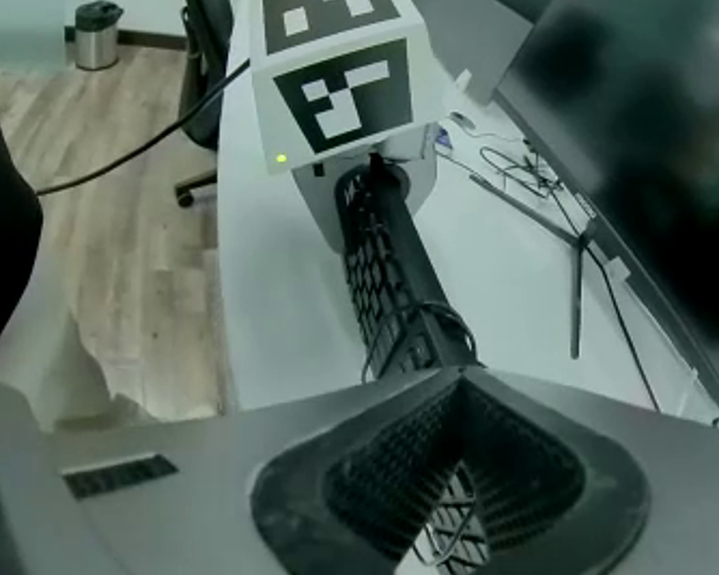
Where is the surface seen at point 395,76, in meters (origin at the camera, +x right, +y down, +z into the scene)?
(0.010, -0.085, 0.115)

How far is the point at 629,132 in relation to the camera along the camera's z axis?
0.269 m

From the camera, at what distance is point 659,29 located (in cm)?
18.9

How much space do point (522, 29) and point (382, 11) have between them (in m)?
0.727

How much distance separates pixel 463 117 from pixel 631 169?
44.6 cm

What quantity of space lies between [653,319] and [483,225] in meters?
0.377

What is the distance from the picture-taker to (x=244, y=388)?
0.238 m

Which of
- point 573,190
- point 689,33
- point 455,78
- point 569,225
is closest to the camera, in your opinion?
point 689,33

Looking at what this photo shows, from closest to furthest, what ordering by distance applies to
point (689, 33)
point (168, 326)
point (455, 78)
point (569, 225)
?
point (689, 33), point (569, 225), point (455, 78), point (168, 326)

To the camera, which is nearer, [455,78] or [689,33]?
[689,33]

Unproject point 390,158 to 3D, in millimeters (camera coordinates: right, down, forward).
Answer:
(18, -84, 202)

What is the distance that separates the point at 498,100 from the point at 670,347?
1.839 ft

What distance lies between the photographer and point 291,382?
0.251m

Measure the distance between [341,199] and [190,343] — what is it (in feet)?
3.727

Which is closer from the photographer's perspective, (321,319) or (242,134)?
(321,319)

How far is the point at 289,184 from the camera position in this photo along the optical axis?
35.8 centimetres

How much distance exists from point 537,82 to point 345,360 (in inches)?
19.29

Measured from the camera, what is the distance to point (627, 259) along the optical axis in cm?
30.7

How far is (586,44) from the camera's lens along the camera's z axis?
0.953ft

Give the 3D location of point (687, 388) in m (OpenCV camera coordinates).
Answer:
(0.503, 0.204, 0.359)

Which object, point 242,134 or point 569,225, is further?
point 569,225

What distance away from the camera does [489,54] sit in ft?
2.062

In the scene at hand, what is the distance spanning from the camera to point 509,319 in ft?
1.136
